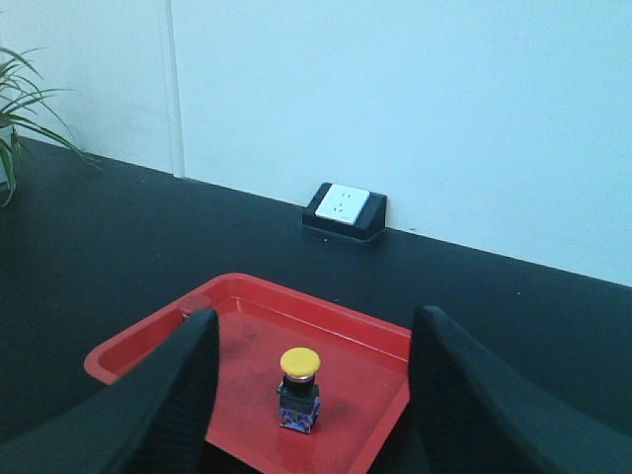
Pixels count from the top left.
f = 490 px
Find the depth of the spot at pixel (507, 220). A rough figure will do. Answer in a sentence.
It's about 0.87 meters away.
The spot at pixel (166, 248) — depth? A rough figure will do. Answer in a sentence.
It's roughly 0.87 meters from the lens.
What is the distance between the camera and the spot at pixel (617, 347)? A rough figure will do. Tell me briefly.
0.65 meters, roughly.
Let me know the depth of the spot at pixel (138, 230). A rough figure will do. Answer in a sentence.
The spot at pixel (138, 230) sits about 0.94 meters away.
Which one is closer up, the spot at pixel (153, 321) or the spot at pixel (212, 396)? Answer in a sentence.
The spot at pixel (212, 396) is closest.
